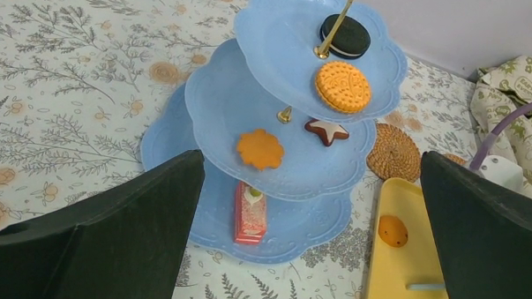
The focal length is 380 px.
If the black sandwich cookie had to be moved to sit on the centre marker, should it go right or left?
left

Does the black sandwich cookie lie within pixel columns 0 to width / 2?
no

